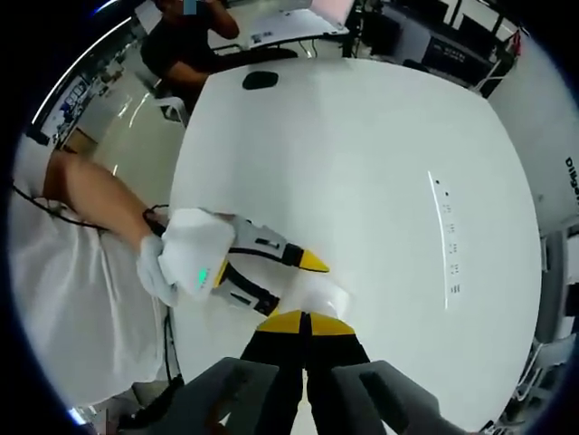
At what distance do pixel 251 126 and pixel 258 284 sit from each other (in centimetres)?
33.4

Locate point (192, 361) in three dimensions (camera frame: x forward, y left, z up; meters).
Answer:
(0.277, 0.222, -0.282)

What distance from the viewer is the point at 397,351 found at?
268mm

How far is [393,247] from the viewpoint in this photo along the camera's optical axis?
312mm

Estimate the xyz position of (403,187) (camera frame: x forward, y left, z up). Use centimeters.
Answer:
(33.5, -20.8, 7.6)

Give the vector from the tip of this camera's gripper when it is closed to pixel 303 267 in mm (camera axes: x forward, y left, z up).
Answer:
(97, 6, 5)

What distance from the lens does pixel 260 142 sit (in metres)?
0.371

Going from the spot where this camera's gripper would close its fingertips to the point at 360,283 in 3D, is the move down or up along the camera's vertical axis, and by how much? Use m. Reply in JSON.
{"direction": "down", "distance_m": 0.042}

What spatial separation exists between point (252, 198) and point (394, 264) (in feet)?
0.930

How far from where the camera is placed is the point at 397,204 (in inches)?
12.93

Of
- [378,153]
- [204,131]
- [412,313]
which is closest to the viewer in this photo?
[412,313]

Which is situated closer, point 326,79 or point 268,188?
point 268,188

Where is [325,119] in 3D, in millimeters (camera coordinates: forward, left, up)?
(377, -58, 236)

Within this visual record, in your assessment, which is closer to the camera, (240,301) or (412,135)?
(240,301)

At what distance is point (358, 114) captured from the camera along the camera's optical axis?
0.378m

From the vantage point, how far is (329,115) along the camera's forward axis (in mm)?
379

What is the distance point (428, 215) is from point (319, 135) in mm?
276

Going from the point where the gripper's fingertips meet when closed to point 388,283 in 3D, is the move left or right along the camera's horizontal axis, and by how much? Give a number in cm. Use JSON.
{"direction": "right", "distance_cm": 14.5}

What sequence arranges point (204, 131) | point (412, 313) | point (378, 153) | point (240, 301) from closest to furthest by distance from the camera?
1. point (240, 301)
2. point (412, 313)
3. point (378, 153)
4. point (204, 131)

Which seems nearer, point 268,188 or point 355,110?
point 268,188

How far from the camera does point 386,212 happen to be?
1.069ft

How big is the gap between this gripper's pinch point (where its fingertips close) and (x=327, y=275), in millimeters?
186

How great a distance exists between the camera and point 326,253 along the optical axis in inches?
12.46

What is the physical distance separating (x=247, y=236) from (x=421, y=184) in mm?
351

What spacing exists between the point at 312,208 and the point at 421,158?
0.278 m

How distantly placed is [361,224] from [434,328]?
0.269 m

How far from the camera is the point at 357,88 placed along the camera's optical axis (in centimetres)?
40.1
